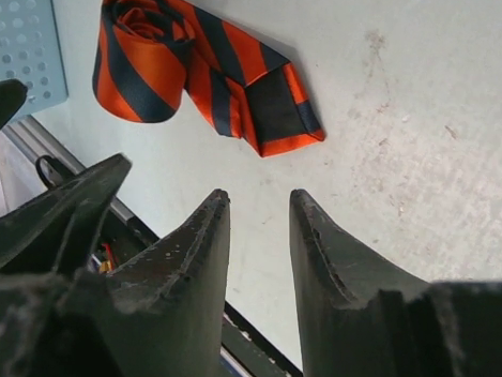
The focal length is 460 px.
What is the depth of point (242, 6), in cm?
27.7
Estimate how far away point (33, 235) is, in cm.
17.7
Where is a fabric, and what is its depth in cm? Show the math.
Position in the image: (171, 50)
Endpoints: (98, 43), (307, 98)
Span in the image = √((307 - 98)² + (98 - 43)²) = 216 px
True span ≈ 12.8 cm
Distance from the camera = focal length × true span / span in the image = 460 × 12.8 / 216 = 27.3 cm
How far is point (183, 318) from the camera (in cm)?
7.4
